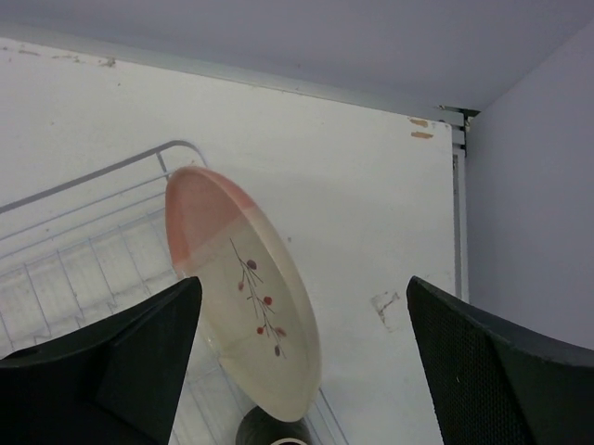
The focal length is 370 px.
Sweeping your eyes across from the left edge, would the dish rack at (85, 252) be seen after or before the midpoint? Answer: before
Should a person facing the camera turn right to look at the dish rack at (85, 252)? Answer: yes
